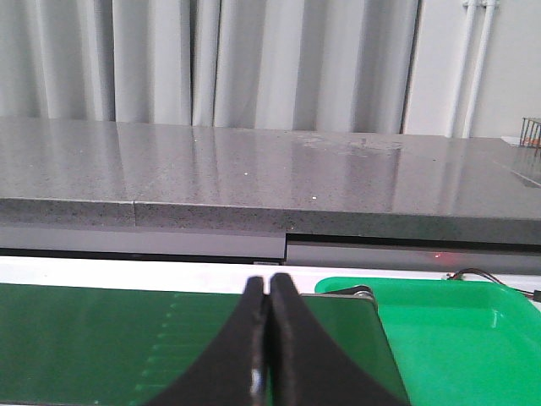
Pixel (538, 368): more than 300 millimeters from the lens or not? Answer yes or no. yes
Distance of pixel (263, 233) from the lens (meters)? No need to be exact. 0.62 meters
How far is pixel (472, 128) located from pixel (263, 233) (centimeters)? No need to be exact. 83 centimeters
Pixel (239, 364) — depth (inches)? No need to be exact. 3 inches
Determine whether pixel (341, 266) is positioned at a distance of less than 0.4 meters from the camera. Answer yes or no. no
